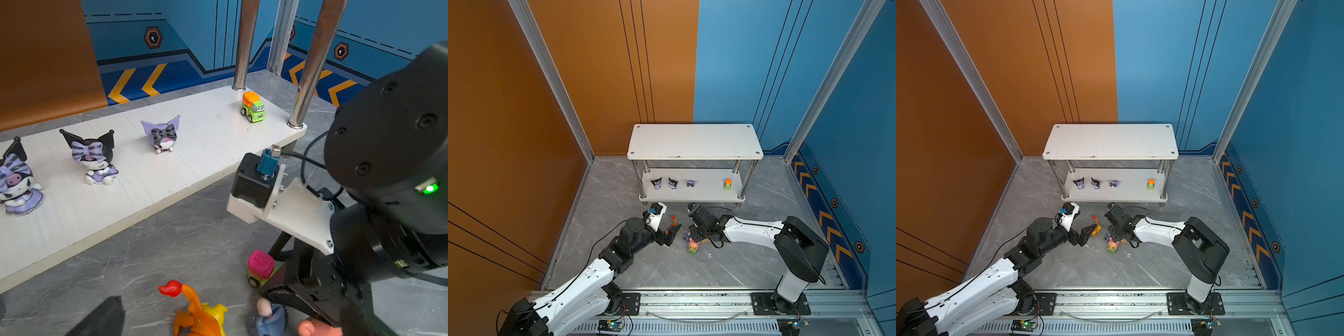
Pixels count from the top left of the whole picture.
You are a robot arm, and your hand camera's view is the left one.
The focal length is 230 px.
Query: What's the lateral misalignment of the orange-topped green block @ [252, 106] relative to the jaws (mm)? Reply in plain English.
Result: Measured sideways from the fingers, the position of the orange-topped green block @ [252, 106] is 41 millimetres right.
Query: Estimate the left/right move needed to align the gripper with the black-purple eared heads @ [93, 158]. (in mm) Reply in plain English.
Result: The left/right gap between the gripper fingers and the black-purple eared heads @ [93, 158] measures 145 millimetres left.
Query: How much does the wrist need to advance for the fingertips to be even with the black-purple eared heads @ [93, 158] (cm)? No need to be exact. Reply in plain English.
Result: The gripper's remaining advance to be level with the black-purple eared heads @ [93, 158] is 17 centimetres.
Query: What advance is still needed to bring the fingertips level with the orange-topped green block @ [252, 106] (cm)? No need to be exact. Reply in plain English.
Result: Looking down the gripper's axis, the fingertips are behind the orange-topped green block @ [252, 106] by 34 centimetres.
